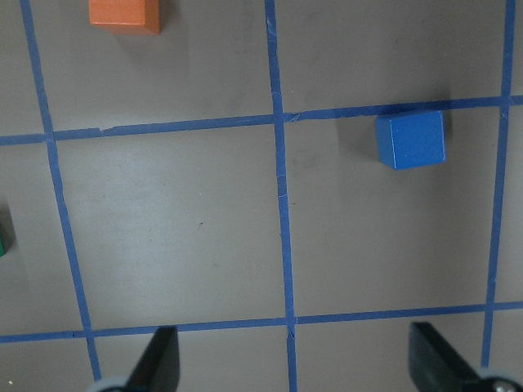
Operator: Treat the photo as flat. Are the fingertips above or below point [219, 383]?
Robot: above
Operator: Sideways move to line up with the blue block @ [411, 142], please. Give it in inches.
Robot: right: 4.9 inches
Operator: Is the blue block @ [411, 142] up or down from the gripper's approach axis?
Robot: up
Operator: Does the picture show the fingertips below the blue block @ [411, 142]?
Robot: yes
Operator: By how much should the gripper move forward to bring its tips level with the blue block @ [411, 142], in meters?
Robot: 0.203 meters
